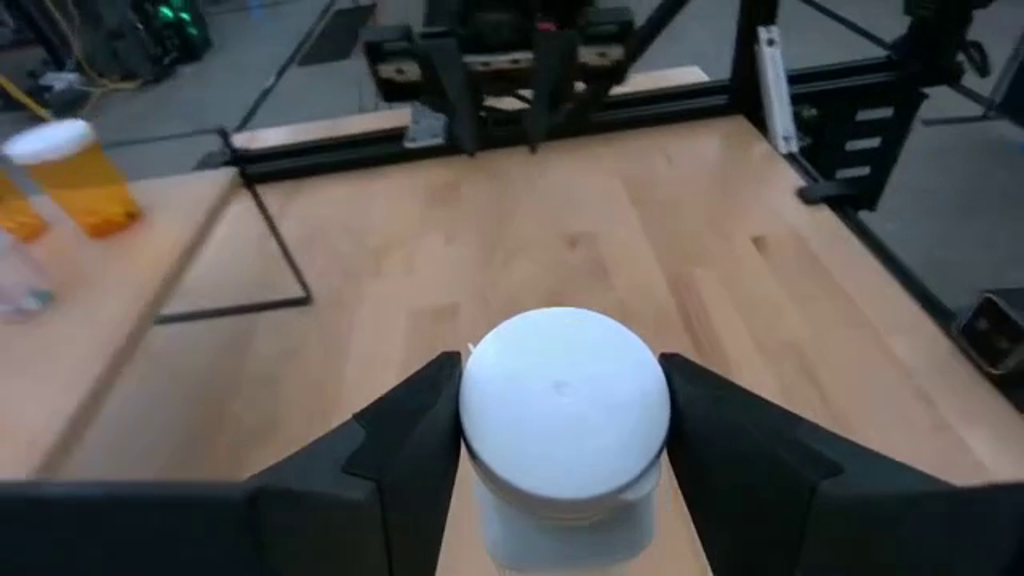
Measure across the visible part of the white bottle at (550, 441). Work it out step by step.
Real size ≈ 3.5 cm
Edges: (466, 441), (663, 441)
Apparent size = 663 − 466 = 197 px
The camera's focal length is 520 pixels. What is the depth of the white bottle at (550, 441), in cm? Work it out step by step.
Depth = focal length × real size / apparent size = 520 × 3.5 / 197 = 9.2 cm
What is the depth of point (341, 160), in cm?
68.4
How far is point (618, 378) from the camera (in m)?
0.097
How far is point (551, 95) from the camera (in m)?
0.342
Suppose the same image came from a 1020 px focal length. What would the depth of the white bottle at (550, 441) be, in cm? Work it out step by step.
Depth = focal length × real size / apparent size = 1020 × 3.5 / 197 = 18.1 cm
